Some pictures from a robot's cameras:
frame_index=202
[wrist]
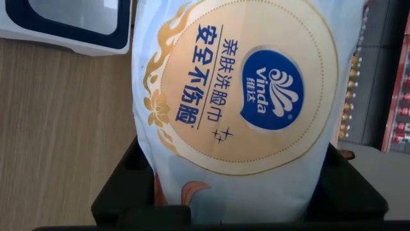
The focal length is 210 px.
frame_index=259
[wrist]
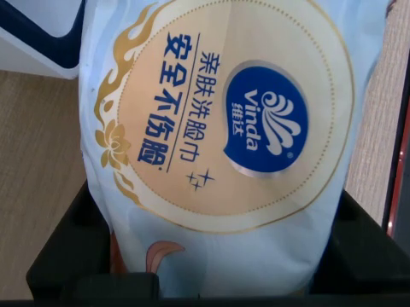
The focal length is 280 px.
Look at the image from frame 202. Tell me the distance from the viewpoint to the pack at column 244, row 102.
It's roughly 6.7 cm from the lens.
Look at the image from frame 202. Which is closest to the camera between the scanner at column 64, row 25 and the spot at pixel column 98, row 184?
The closer one is the scanner at column 64, row 25.
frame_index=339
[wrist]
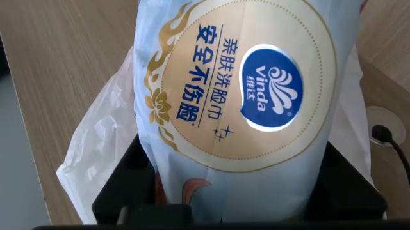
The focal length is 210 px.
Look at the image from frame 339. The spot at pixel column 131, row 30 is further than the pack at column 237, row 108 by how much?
Roughly 31.7 cm farther from the camera.
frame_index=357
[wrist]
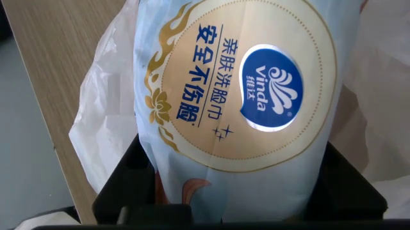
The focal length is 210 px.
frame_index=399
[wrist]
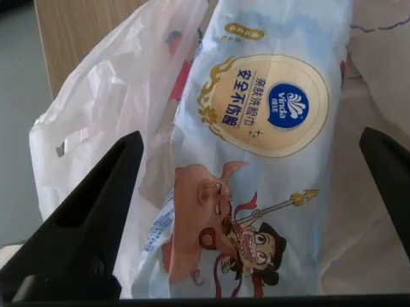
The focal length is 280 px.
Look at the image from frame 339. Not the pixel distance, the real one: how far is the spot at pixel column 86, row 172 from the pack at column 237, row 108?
approx 15.8 cm
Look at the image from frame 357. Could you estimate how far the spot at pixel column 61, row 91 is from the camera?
Somewhere near 26.1 cm.
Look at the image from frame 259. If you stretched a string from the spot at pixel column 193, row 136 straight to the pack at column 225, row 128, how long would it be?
roughly 0.8 cm
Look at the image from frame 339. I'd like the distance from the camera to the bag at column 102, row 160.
It's roughly 17.2 cm from the lens.
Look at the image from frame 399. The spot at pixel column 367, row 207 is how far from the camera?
20.0 cm from the camera.
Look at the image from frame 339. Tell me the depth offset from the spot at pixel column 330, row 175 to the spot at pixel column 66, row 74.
It's 25.9 cm deeper.
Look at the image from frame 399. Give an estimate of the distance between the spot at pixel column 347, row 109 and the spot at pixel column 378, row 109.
They're about 2.7 cm apart.
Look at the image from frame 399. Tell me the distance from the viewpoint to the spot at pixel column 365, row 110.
About 23.2 cm from the camera.
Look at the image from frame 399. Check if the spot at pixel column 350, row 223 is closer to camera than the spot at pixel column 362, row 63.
yes
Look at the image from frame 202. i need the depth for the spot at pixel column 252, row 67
Roughly 6.4 cm from the viewpoint.
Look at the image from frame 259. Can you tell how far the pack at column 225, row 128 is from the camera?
Somewhere near 6.8 cm.
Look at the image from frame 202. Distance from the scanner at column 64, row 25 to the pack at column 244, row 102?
Around 19.2 cm, point to point.
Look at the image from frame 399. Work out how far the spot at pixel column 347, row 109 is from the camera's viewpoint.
23.4 cm, roughly.
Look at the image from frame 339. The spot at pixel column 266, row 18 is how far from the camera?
The camera is 6.4 cm from the spot at pixel column 266, row 18.
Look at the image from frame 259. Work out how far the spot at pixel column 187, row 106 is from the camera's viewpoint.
6.7 cm or so.
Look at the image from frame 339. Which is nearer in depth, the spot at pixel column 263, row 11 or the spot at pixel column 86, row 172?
The spot at pixel column 263, row 11 sits closer.
